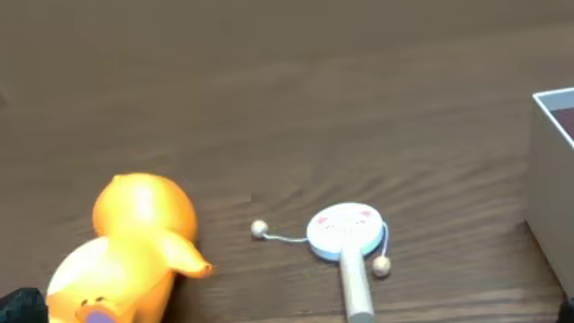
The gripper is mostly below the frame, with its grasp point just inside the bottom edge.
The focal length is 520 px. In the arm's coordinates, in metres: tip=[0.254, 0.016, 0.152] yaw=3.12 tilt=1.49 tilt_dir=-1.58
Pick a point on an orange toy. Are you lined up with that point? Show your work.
Orange toy: at (112, 282)
Spot straight below the gripper: below the image
Error right in the image: about -0.107 m
Error up in the image: about 0.112 m
Image right, in the arm's axes = (cos(yaw), sin(yaw)) = (cos(3.12), sin(3.12)) = (-1.000, 0.022)
Image up, in the arm's axes = (-sin(yaw), cos(yaw)) = (-0.022, -1.000)
Move = error right * image right + error up * image up = -0.107 * (-1.000, 0.022) + 0.112 * (-0.022, -1.000) = (0.105, -0.114) m
Target = tip + move = (0.254, 0.016) + (0.105, -0.114) = (0.359, -0.098) m
Length of the move = sqrt(0.105^2 + (-0.114)^2) = 0.155 m
Lined up (within 0.02 m)? 0.155 >= 0.02, so no
